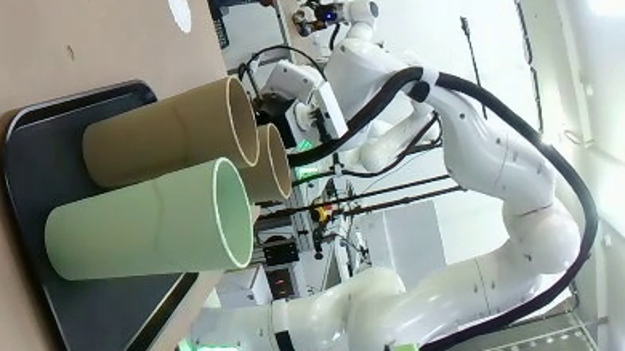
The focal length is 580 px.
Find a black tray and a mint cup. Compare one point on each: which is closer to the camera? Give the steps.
Black tray: at (108, 321), depth: about 52.8 cm
Mint cup: at (180, 221), depth: about 40.5 cm
Compare the depths: 40.5 < 52.8
Closer: mint cup
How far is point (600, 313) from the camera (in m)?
3.909
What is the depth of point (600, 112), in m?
3.600
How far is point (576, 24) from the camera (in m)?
3.684
